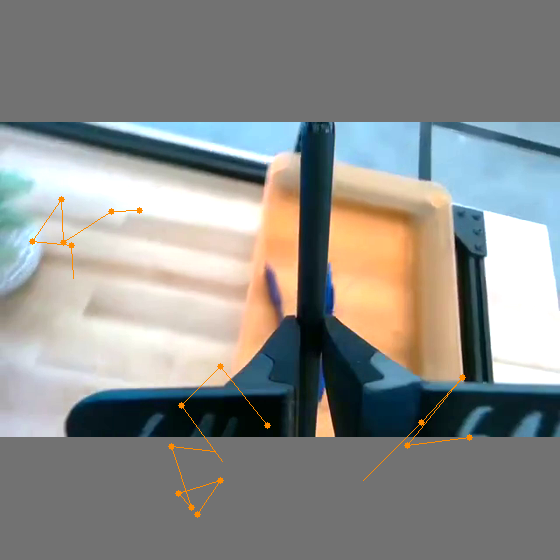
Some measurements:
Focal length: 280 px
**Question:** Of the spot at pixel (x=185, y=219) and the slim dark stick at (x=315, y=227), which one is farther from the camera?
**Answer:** spot at pixel (x=185, y=219)

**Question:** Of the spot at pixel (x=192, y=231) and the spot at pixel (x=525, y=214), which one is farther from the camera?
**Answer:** spot at pixel (x=525, y=214)

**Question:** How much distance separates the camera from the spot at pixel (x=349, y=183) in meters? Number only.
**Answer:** 0.309

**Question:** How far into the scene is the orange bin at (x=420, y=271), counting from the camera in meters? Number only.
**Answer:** 0.322

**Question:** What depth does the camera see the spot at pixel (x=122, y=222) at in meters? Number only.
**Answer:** 0.300

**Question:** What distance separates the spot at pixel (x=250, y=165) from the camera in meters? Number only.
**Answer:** 0.329

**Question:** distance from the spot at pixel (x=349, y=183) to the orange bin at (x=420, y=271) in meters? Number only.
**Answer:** 0.127

